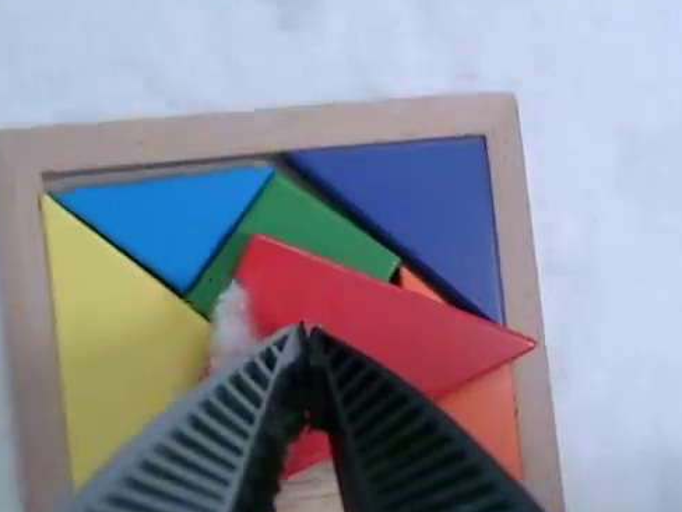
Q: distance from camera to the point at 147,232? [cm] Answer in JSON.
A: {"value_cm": 13.6}
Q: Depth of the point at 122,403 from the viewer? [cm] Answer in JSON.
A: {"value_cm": 13.4}
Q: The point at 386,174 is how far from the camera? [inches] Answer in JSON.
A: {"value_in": 5.7}
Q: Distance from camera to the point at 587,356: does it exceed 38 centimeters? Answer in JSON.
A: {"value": false}
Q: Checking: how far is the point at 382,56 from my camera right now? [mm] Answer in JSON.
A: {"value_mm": 151}
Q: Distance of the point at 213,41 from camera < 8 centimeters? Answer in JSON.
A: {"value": false}
